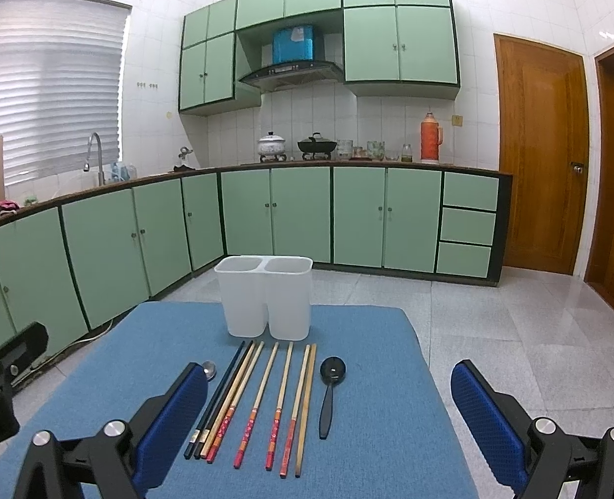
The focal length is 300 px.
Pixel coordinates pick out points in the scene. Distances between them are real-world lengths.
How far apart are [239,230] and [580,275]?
3.041m

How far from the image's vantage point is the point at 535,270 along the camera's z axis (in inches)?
81.80

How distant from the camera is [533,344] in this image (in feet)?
3.731

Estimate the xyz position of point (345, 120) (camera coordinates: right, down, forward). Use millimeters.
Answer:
(312, -1100, 2389)

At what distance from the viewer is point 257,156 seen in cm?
276.7

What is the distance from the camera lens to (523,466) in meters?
0.049

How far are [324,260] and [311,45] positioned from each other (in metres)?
1.734

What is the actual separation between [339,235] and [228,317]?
1694mm

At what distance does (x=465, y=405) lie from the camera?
87 millimetres

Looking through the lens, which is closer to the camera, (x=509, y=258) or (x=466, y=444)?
(x=466, y=444)

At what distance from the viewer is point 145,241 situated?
65.78 inches

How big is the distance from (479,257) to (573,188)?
4.124ft

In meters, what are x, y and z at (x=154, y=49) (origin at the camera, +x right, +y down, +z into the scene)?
(-1.356, -1.774, 1.959)

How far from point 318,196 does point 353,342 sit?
5.592 feet

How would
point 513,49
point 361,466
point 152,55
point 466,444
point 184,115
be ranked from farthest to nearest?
1. point 184,115
2. point 152,55
3. point 513,49
4. point 466,444
5. point 361,466

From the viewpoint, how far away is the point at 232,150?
284.4 cm

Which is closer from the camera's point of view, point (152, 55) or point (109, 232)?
point (109, 232)

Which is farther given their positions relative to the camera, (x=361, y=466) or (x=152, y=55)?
(x=152, y=55)

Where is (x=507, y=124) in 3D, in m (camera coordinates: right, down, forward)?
(1.585, -1.061, 1.895)

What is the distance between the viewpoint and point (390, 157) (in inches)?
82.21

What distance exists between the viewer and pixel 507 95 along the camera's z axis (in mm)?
1819

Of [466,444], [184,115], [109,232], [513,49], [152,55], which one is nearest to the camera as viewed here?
[466,444]

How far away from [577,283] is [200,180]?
124.89 inches
